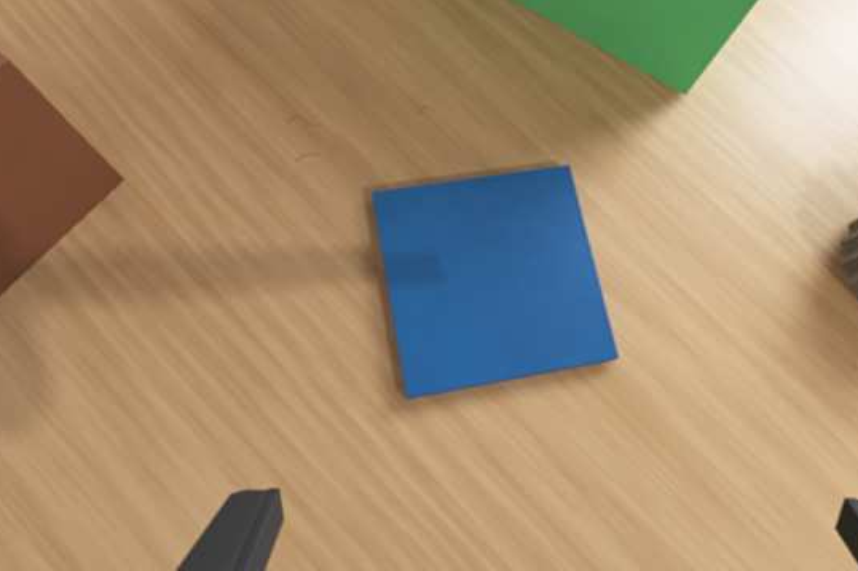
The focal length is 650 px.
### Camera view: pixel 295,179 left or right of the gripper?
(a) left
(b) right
(a) left

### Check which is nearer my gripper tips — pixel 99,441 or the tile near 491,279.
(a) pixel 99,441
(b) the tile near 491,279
(b) the tile near 491,279

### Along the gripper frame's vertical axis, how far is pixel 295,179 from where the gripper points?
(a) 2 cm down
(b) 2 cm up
(b) 2 cm up

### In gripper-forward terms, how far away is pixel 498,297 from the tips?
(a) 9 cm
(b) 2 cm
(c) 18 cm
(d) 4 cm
(a) 9 cm

